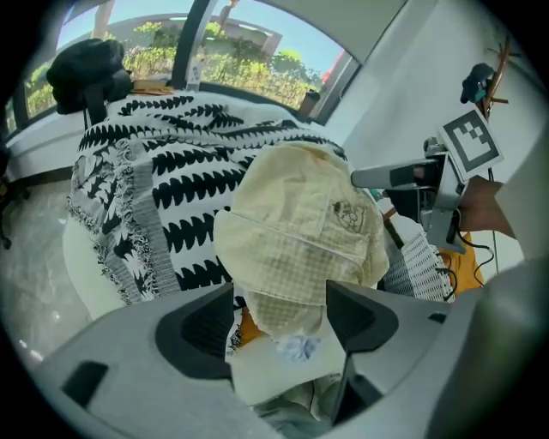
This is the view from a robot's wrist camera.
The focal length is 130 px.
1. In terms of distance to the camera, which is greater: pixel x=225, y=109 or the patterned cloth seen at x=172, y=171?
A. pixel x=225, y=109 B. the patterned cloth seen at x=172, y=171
A
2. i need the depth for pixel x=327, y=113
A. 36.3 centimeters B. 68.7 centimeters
B
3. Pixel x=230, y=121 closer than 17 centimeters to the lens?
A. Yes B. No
B
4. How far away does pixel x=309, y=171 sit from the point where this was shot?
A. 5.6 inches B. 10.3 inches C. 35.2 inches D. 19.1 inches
A
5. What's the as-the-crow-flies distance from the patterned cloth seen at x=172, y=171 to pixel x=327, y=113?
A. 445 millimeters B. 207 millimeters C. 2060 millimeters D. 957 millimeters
D
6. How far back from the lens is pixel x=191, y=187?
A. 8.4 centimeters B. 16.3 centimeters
B
